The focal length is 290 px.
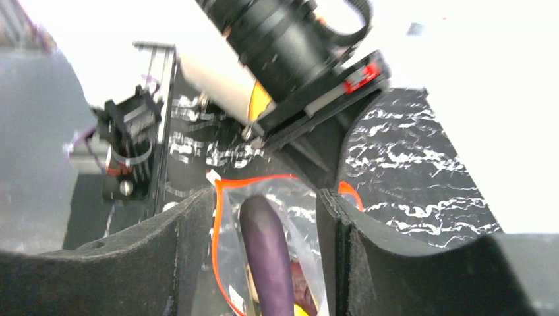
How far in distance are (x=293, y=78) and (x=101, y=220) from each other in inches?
15.99

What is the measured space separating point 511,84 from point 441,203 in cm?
31.5

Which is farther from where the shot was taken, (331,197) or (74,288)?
(331,197)

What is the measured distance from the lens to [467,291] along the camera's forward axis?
0.039m

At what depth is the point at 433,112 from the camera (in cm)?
81.0

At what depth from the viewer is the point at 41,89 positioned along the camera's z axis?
1.787ft

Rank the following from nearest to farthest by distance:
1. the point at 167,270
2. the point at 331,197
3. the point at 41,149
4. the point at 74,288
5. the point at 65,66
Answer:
the point at 74,288 → the point at 167,270 → the point at 331,197 → the point at 41,149 → the point at 65,66

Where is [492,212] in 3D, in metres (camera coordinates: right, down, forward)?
(0.481, 0.117, 0.642)

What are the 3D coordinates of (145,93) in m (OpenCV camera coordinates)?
(-0.191, -0.096, 0.404)

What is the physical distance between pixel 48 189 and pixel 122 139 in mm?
160

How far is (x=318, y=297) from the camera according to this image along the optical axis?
1.467 feet

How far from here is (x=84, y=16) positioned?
0.336 m

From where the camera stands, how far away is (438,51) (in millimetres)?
782

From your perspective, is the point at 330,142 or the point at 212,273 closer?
the point at 330,142

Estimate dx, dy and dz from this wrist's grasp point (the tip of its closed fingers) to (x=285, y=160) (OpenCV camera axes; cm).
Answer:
(1.2, -1.8, 8.1)

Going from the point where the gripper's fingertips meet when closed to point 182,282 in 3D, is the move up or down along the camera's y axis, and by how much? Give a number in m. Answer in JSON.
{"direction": "down", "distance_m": 0.026}

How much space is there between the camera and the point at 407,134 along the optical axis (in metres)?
0.725

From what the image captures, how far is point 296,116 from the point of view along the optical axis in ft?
0.636

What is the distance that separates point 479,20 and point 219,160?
735 mm

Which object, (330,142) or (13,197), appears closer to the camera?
(330,142)

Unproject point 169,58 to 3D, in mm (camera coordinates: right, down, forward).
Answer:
(-264, -245, 678)

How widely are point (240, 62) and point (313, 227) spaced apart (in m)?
0.384

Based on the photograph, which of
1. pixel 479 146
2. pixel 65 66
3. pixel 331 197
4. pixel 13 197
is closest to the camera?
pixel 331 197

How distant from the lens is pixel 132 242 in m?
0.076

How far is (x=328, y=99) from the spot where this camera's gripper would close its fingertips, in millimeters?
72

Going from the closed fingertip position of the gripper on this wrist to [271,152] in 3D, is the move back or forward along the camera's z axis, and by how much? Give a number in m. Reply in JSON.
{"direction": "forward", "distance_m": 0.068}

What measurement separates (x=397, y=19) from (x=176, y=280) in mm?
781
